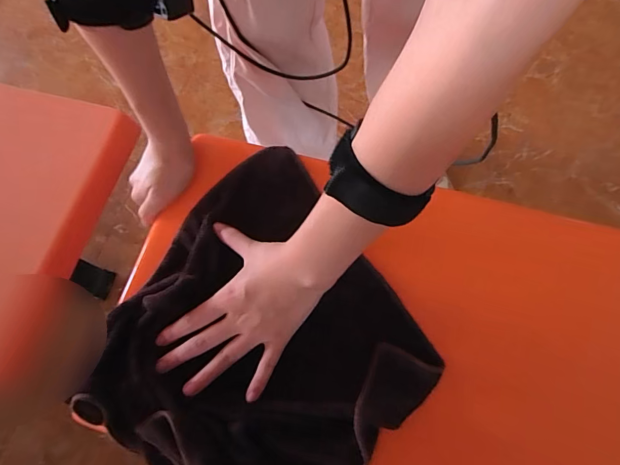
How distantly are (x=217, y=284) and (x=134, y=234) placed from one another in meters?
0.56

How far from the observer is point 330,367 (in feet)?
1.04

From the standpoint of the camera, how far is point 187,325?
0.32 metres

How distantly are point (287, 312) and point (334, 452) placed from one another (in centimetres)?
11.0

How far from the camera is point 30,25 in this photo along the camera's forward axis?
1.01m

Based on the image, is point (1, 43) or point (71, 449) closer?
point (71, 449)

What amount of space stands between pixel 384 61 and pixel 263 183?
348mm

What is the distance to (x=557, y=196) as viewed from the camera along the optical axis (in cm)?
80.2

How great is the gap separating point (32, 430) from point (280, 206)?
0.66 metres

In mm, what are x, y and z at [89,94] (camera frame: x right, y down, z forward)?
(-532, -330, 952)

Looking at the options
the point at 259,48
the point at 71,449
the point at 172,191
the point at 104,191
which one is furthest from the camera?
the point at 71,449

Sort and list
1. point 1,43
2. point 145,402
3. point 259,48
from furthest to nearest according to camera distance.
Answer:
point 1,43
point 259,48
point 145,402

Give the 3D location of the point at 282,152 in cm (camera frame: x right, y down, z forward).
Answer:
(-2.8, -8.0, 39.3)

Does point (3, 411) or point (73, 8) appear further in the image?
point (3, 411)

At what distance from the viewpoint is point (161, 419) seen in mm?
294

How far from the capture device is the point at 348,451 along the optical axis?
11.27 inches

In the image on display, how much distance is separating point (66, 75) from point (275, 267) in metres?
0.96

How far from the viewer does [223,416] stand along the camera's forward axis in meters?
0.30

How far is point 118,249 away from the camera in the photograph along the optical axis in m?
0.79

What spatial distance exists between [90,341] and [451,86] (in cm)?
78.2

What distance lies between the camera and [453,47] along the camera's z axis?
0.500 ft

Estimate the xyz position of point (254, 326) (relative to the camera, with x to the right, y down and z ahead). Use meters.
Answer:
(-0.045, 0.076, 0.310)

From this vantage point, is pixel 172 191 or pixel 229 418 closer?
pixel 229 418
